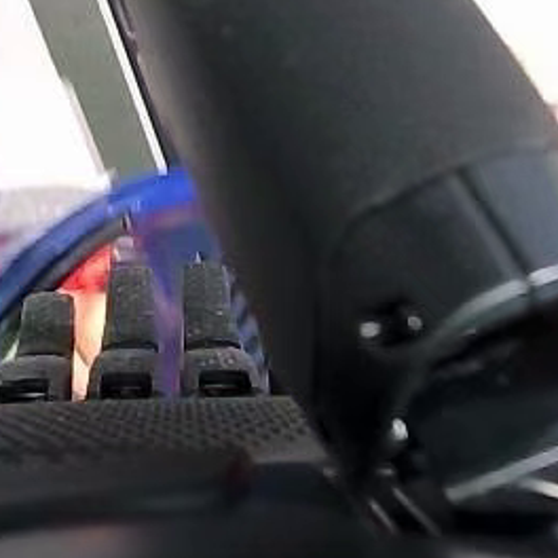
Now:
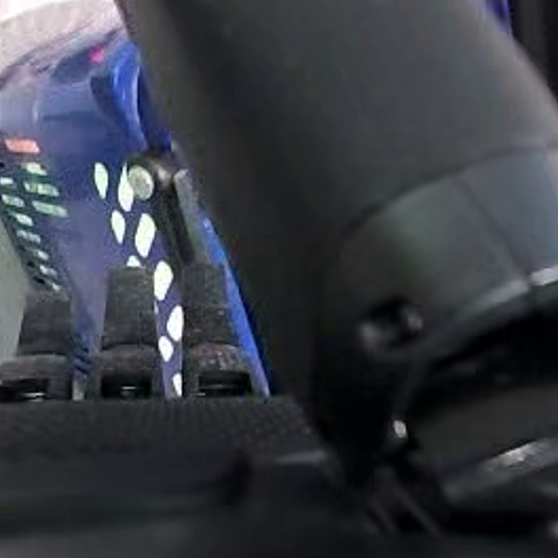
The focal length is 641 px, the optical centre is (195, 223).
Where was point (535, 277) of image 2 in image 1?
on the gripper
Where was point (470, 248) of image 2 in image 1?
on the gripper
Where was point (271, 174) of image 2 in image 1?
on the gripper
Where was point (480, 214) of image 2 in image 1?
on the gripper
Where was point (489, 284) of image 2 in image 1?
on the gripper
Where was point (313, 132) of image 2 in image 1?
on the gripper
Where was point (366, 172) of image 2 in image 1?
on the gripper
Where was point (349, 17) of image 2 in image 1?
on the gripper
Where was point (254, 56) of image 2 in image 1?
on the gripper
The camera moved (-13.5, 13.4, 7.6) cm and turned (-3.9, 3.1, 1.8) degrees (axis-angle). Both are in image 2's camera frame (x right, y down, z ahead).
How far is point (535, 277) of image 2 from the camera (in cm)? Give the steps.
Same point in image 1: it moves with the camera, so can't triangulate
Depth by eye ≈ 5.3 cm
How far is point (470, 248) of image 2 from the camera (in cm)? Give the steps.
Same point in image 1: it moves with the camera, so can't triangulate
Depth by eye ≈ 5.4 cm
